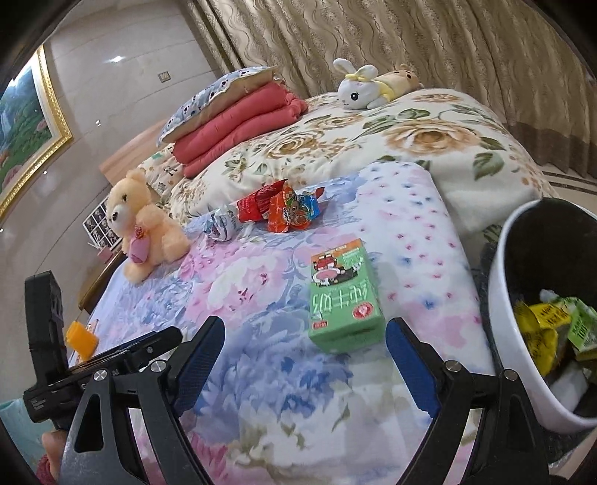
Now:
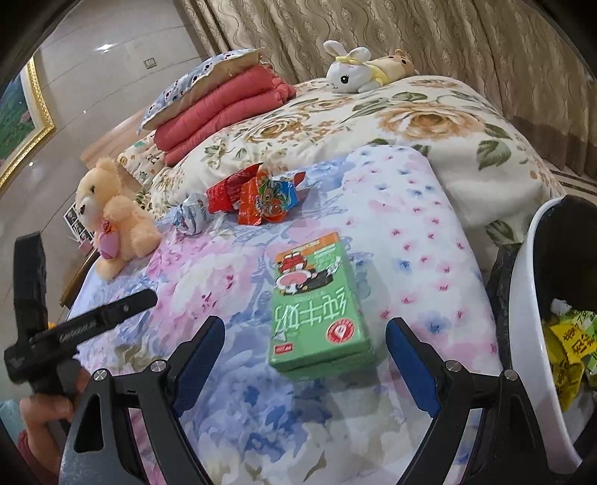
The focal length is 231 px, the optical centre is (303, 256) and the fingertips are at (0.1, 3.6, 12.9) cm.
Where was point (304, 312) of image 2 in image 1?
[335, 298]
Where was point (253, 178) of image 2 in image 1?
[280, 192]
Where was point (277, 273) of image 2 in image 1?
[313, 270]
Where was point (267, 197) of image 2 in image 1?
[294, 209]
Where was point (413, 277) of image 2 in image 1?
[413, 269]
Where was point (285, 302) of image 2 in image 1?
[320, 291]
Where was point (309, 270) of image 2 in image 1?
[339, 268]
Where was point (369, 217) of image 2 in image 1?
[379, 224]
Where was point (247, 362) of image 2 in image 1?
[283, 339]
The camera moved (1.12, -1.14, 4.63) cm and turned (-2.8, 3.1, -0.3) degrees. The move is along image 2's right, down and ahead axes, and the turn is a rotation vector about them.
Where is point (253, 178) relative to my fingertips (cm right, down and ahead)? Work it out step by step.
Same point in image 1: (280, 192)
Lens distortion: too large to triangulate
Depth by eye ~ 24.2 cm
Right of the camera ~ -5.6 cm
Down from the camera ~ -8.6 cm
Offset = (right, down, depth) - fingertips = (-5.6, -8.6, 24.2) - (0.1, 3.6, 12.9) = (-5.7, -12.2, 11.3) cm
Would the fingertips close on that exact spot? no
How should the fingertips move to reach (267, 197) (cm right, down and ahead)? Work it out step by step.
Same point in image 1: (294, 209)
Lens distortion: small
With the camera's turn undone = (294, 209) rotated by (2.8, -3.1, 0.3) degrees = (282, 197)
Shift in x = 282 - 267 = 15 px
Pixels from centre = 282 - 303 = -21 px
Depth = (focal length * move right - pixels from centre * move ahead) / shift = (231 * 1.12 - (-21) * 4.63) / 15 = (258.72 - (-97.23)) / 15 = 355.95 / 15 = 23.7 cm
Right of the camera ~ -3.8 cm
Down from the camera ~ -6.2 cm
Offset = (right, down, depth) - fingertips = (-3.8, -6.2, 23.7) - (0.1, 3.6, 12.9) = (-3.9, -9.8, 10.8) cm
Would the fingertips close on that exact spot? no
